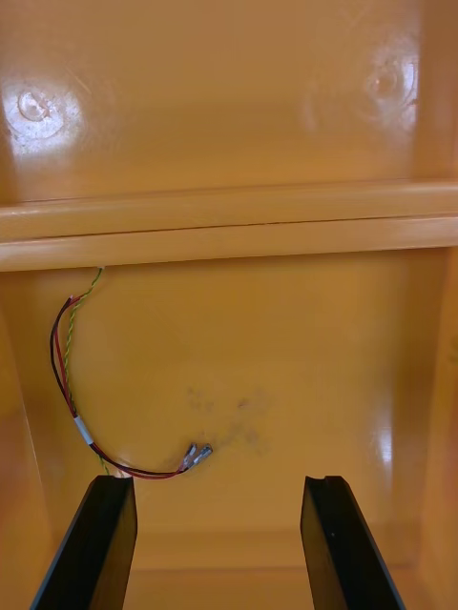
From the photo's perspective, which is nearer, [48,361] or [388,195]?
[388,195]

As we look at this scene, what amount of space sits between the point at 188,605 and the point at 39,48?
0.402 m

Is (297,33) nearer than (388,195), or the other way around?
(388,195)

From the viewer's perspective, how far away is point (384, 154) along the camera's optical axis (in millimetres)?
230

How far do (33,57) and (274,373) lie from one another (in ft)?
0.815

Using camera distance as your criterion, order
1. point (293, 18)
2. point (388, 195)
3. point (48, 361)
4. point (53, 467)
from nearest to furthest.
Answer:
point (388, 195) → point (293, 18) → point (48, 361) → point (53, 467)

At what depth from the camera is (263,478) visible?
0.950 feet

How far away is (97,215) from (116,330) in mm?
103

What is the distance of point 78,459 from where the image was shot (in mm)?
288

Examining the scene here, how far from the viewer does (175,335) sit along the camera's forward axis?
0.261 m

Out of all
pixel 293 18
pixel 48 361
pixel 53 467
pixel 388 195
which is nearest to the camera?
pixel 388 195

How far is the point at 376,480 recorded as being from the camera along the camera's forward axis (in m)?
0.290

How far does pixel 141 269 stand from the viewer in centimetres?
25.0

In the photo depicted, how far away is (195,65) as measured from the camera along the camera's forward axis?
0.218 meters

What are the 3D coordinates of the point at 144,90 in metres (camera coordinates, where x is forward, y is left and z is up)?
(0.222, 0.045, 0.128)

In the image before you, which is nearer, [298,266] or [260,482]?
[298,266]

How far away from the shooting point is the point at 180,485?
0.959 ft

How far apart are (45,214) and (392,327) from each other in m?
0.225

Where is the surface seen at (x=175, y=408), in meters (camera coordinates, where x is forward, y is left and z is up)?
(0.276, 0.033, -0.076)

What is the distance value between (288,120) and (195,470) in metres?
0.254

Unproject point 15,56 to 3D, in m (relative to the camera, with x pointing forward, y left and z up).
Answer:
(0.218, 0.120, 0.145)

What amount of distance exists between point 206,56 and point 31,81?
105 mm

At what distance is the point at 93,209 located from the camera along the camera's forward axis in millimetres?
179
